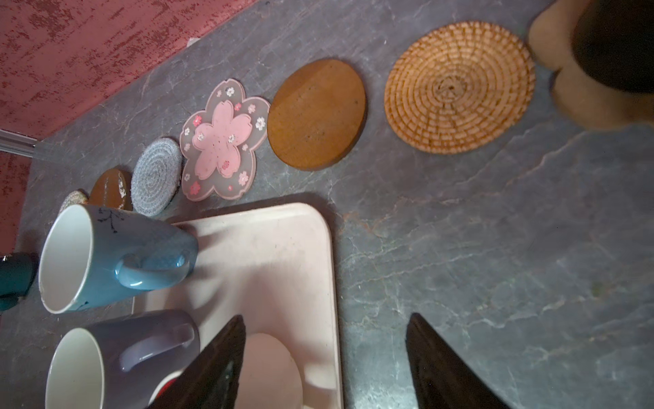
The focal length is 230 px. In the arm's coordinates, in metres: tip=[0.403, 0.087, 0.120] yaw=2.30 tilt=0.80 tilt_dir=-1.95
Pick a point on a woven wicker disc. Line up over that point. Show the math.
Woven wicker disc: pixel (458, 87)
Spot straight below the gripper: (378, 296)
Error right in the picture ≈ 0.074 m
Error up in the picture ≈ 0.155 m
Picture right, in the arm's axes = (cos(yaw), sin(yaw)) = (cos(2.30), sin(2.30)) = (-0.666, 0.746)
Picture up, in the arm's axes = (-sin(yaw), cos(yaw)) = (-0.746, -0.666)
Move = error right × picture right + error up × picture up = 0.074 × (-0.666, 0.746) + 0.155 × (-0.746, -0.666) = (-0.165, -0.048) m
Goal = tip + move = (0.403, 0.087) + (-0.165, -0.048) = (0.238, 0.039) m
Length of the move = √((-0.165)² + (-0.048)²) = 0.172 m
Lined up before the move (within 0.02 m)? 0.172 ≥ 0.02, so no
